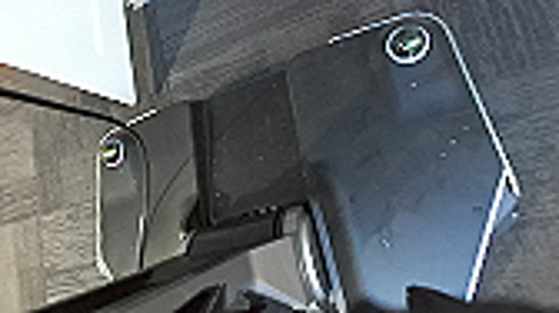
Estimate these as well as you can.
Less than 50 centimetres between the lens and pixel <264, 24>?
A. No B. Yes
A
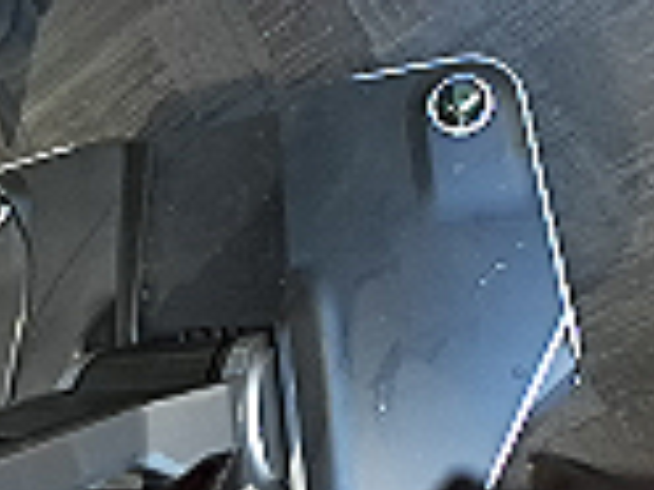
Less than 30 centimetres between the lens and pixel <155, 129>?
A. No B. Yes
A
